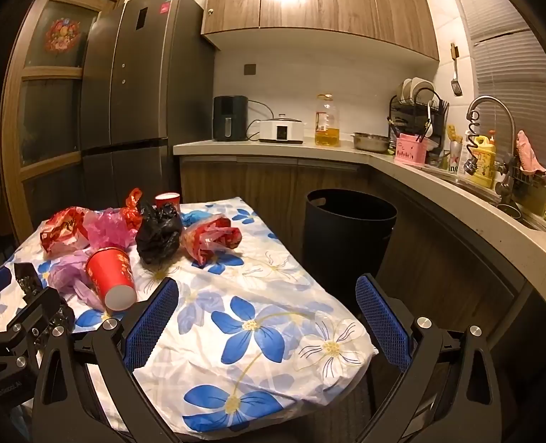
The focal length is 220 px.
Range to the surface at (345,136) in cm?
Answer: 140.7
depth of the surface at (218,321)
(Unit: cm)
Answer: 25.5
Compute the depth of the surface at (283,203) in camera coordinates. (Unit: cm)
Answer: 107.7
